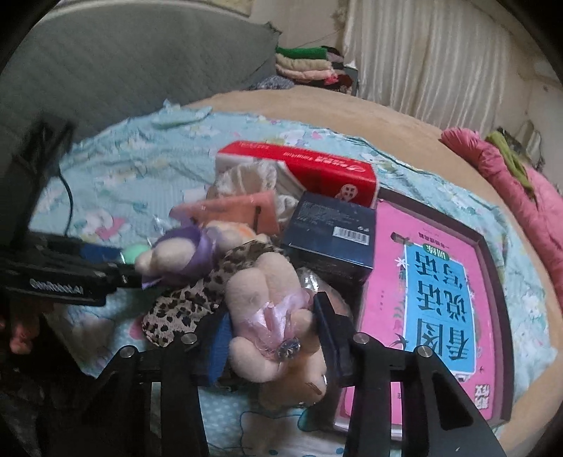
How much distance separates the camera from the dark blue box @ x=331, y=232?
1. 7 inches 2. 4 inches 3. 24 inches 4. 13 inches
1
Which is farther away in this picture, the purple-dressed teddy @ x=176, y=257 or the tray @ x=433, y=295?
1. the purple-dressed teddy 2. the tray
2
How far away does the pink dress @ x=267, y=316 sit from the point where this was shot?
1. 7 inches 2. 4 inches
2
